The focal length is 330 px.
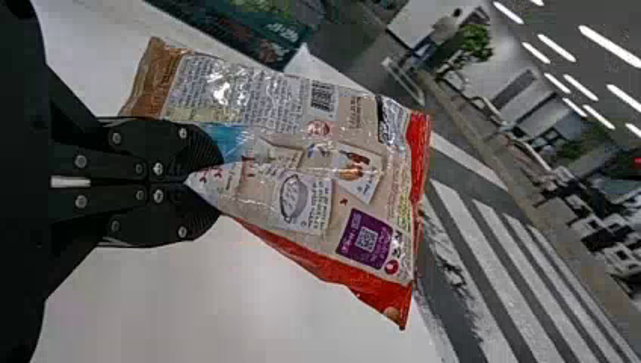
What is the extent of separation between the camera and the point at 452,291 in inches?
88.02

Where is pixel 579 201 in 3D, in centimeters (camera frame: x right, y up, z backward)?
(576.8, -49.7, -738.8)

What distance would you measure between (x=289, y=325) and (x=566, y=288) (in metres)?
5.131

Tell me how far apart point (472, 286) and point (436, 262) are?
40.9 cm

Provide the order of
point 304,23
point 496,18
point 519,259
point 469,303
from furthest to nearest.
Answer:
point 496,18 → point 519,259 → point 469,303 → point 304,23

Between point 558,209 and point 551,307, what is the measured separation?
9.882ft

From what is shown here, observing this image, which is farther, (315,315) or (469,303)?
(469,303)

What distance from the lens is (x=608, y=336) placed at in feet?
13.176

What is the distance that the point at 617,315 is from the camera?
16.486 ft

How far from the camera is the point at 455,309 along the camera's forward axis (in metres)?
2.110

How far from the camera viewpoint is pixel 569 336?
3.055 meters

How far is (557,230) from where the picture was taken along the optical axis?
581.8 centimetres

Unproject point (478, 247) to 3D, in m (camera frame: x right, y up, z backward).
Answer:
(1.448, -0.638, -3.101)

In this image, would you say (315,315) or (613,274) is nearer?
(315,315)

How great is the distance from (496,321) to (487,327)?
0.195 meters

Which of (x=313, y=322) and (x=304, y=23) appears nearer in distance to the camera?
(x=313, y=322)

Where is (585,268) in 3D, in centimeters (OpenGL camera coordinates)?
(442.7, -150.7, -553.9)

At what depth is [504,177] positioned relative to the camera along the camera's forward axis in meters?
6.161

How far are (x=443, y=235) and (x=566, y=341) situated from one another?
1519mm

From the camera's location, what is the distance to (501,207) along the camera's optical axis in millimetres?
4722

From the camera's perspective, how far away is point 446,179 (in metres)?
3.862

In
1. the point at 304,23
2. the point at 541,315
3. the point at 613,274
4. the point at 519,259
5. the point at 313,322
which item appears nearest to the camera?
the point at 313,322

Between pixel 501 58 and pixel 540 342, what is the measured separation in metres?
8.513
